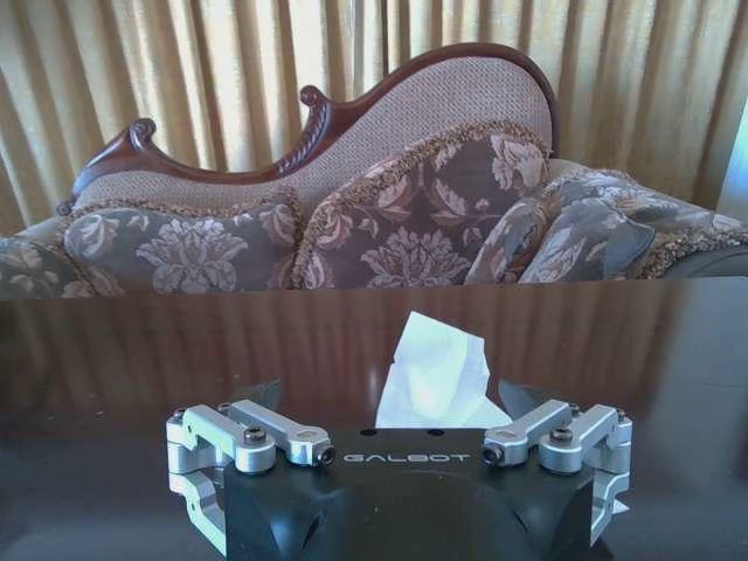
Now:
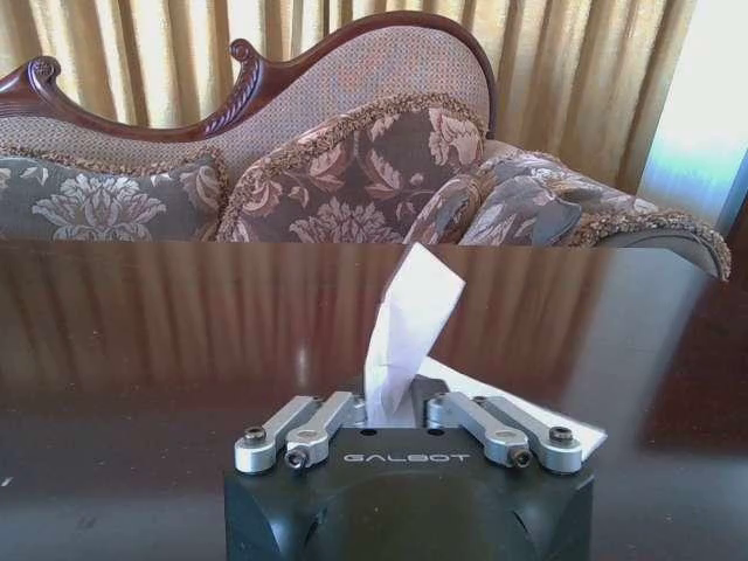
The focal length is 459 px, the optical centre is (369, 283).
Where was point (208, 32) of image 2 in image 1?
[277, 79]
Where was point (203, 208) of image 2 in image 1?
[281, 243]
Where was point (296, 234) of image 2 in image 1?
[367, 263]
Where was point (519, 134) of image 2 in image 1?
[584, 149]
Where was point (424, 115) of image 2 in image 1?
[487, 142]
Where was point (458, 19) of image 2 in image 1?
[515, 43]
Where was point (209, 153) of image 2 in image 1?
[284, 192]
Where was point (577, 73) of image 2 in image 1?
[644, 80]
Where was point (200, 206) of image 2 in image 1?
[278, 241]
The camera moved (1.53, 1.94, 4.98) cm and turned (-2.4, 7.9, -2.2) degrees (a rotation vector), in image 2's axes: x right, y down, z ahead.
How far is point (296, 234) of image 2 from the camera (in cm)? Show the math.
Match in image 1: (367, 263)
Lens distortion: small
With the camera's turn undone = (367, 263) rotated by (2.4, -7.9, 2.2) degrees = (304, 242)
Disparity in x = 304 − 296 = 8 px, too small to triangulate
Estimated depth ≈ 122.2 cm
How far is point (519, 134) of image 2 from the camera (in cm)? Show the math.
Match in image 1: (584, 149)
Lens distortion: small
With the camera's turn undone = (584, 149) rotated by (2.4, -7.9, 2.2) degrees = (518, 142)
Disparity in y = 142 − 134 = 8 px, too small to triangulate
Estimated depth ≈ 211.4 cm
